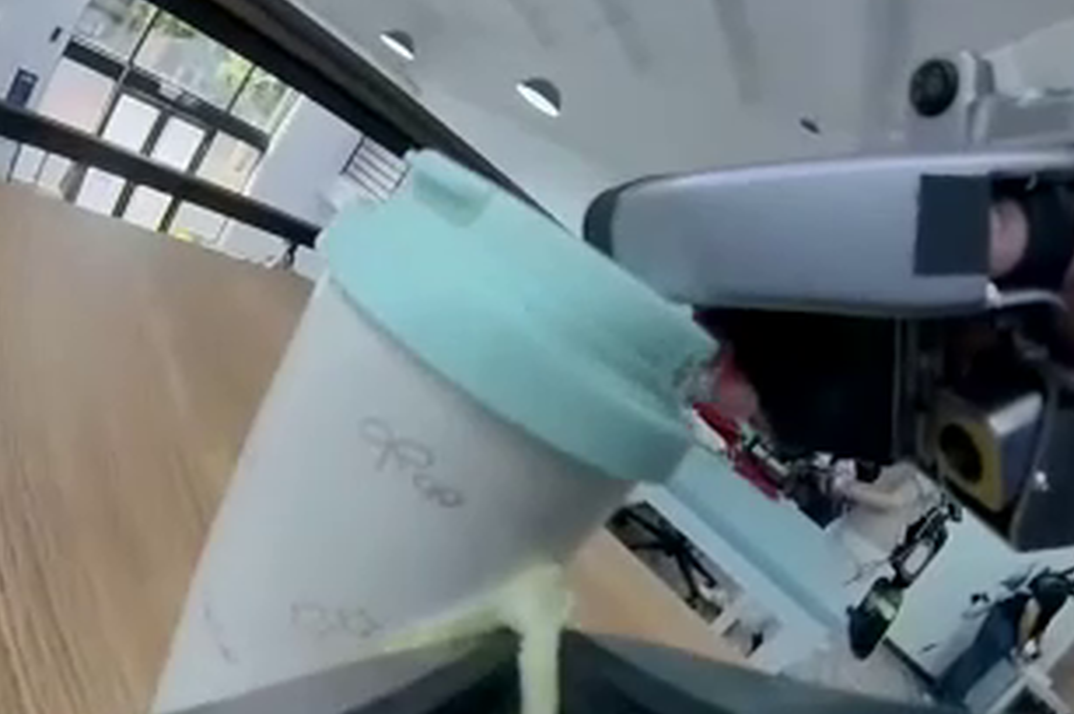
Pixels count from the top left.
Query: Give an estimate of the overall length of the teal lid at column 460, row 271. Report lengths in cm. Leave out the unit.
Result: 6.7
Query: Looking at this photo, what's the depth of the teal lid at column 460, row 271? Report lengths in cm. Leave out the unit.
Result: 7.8
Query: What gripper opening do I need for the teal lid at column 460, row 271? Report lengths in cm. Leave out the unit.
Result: 2.9
